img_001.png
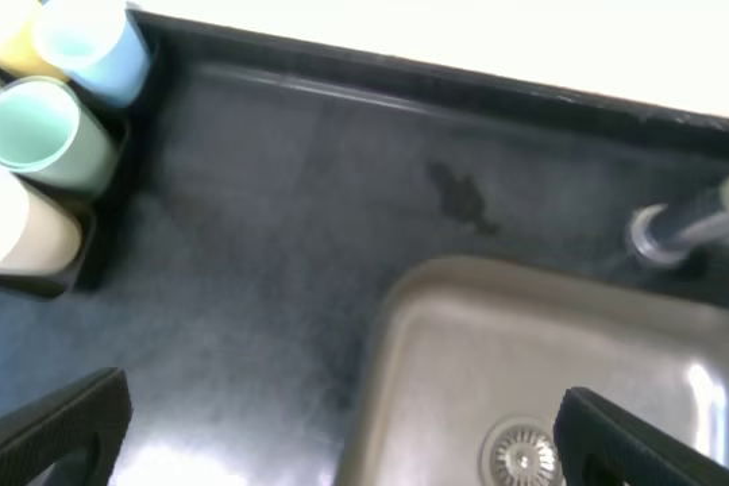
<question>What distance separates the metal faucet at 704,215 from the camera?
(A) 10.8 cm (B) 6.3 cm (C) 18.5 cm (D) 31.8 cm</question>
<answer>(D)</answer>
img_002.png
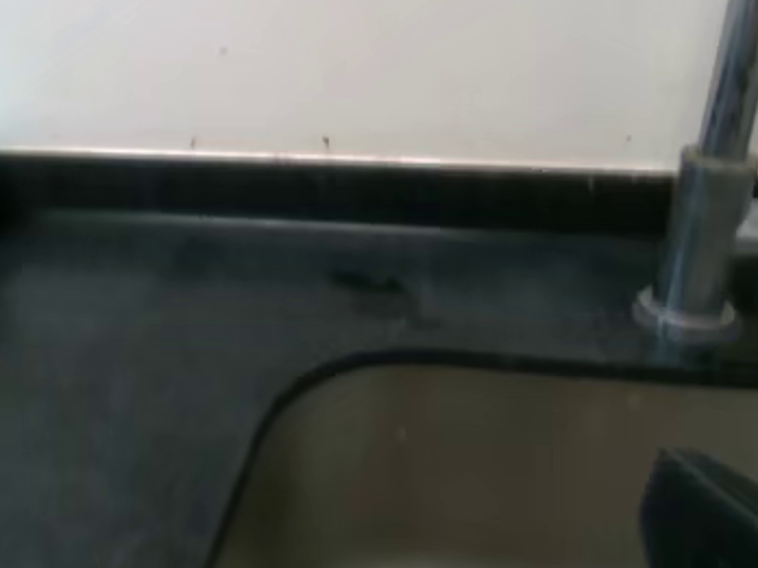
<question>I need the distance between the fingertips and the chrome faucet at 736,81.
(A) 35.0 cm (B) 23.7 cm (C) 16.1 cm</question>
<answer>(A)</answer>
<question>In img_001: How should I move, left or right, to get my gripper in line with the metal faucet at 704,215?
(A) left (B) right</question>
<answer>(B)</answer>
